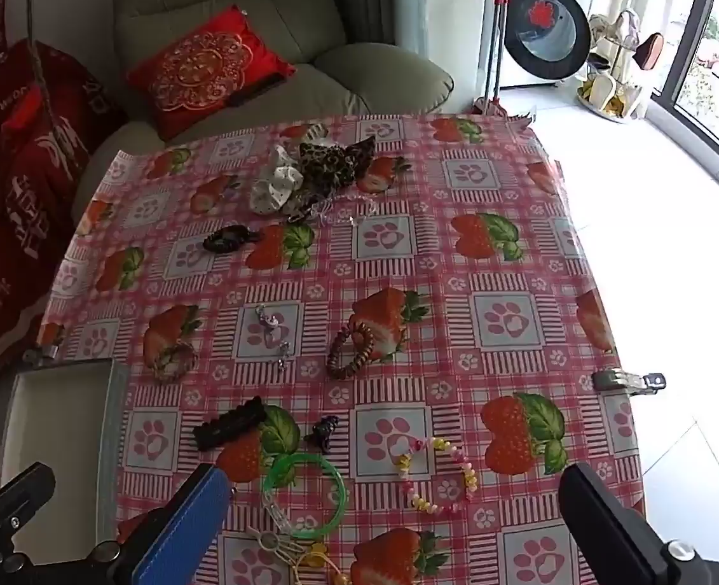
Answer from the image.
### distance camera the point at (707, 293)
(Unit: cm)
106 cm

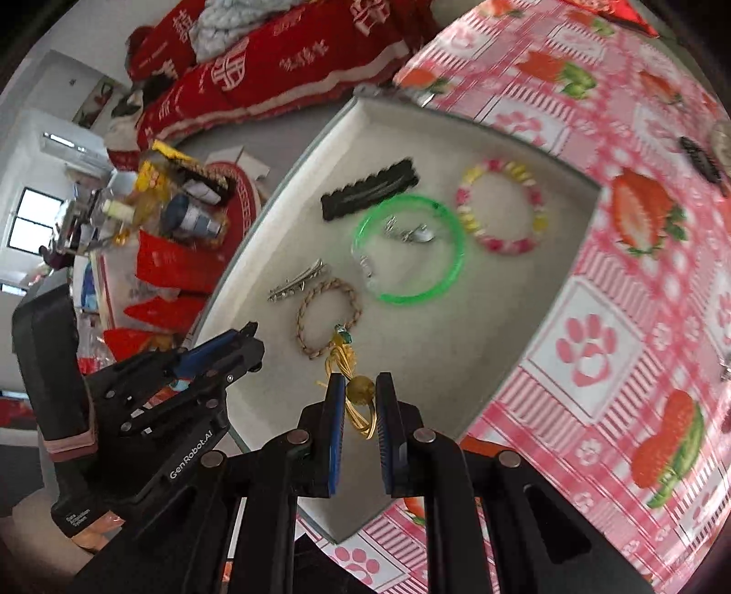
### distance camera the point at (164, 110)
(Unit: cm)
102 cm

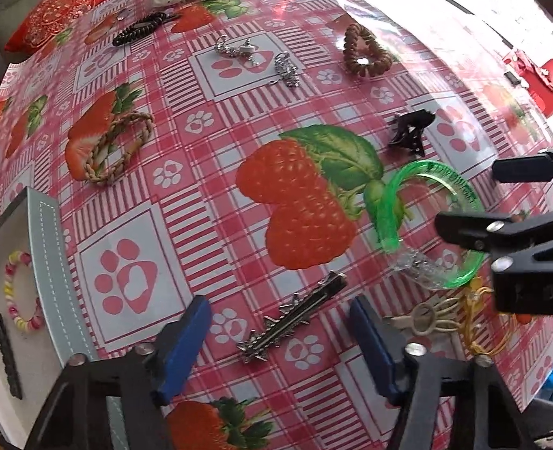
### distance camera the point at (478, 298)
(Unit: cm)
11 cm

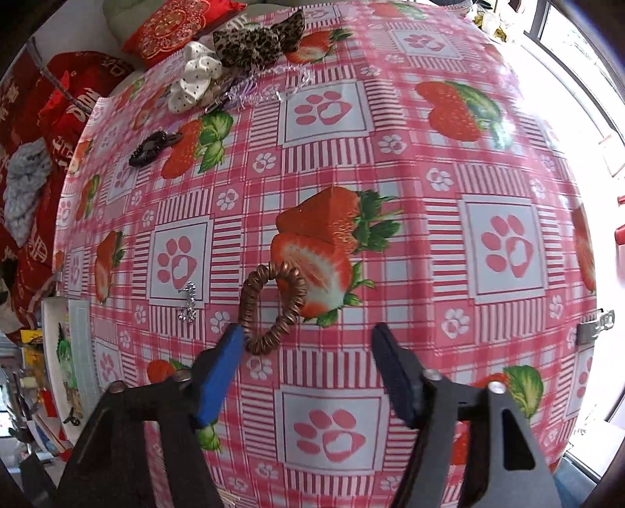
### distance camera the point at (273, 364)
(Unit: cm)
15 cm

